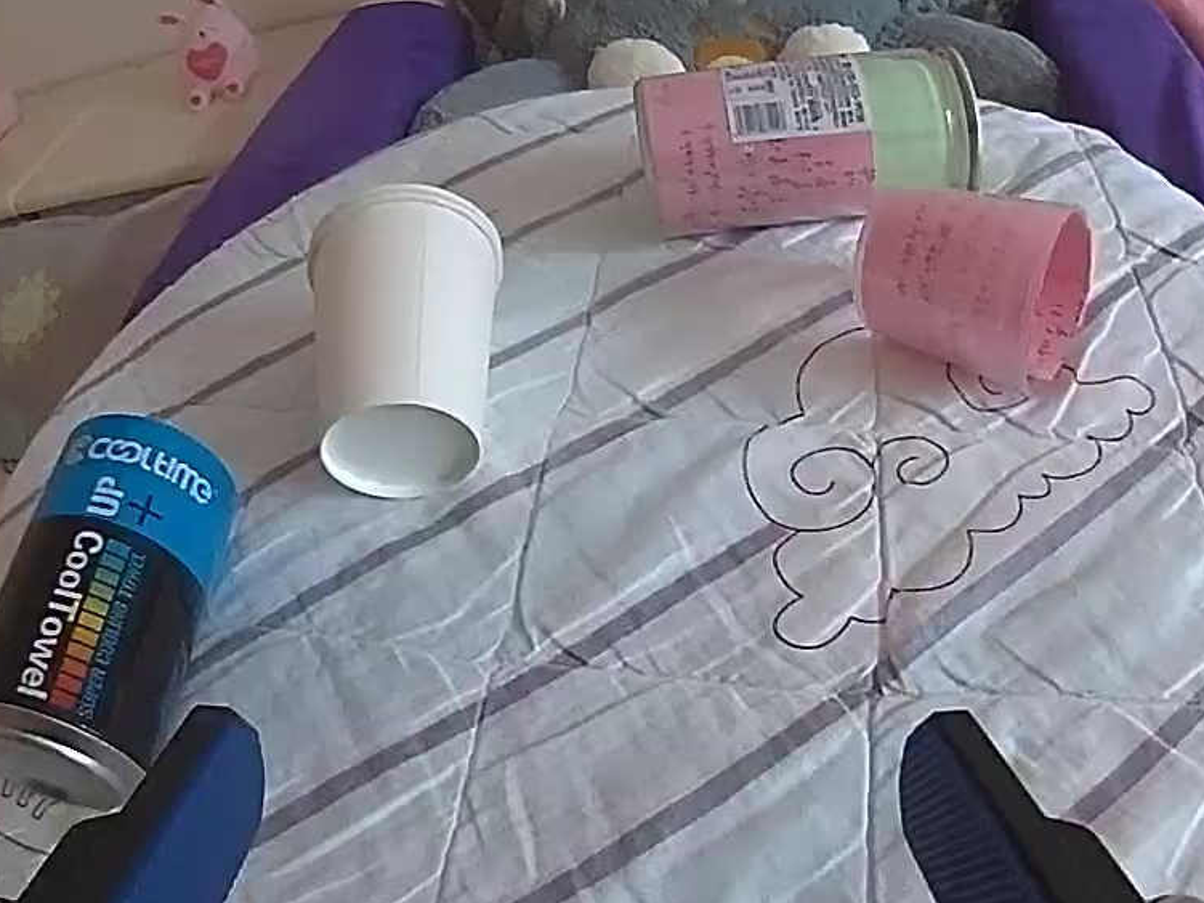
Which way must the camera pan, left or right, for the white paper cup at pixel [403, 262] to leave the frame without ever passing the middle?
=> right
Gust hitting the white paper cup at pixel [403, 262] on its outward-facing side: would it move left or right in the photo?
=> right
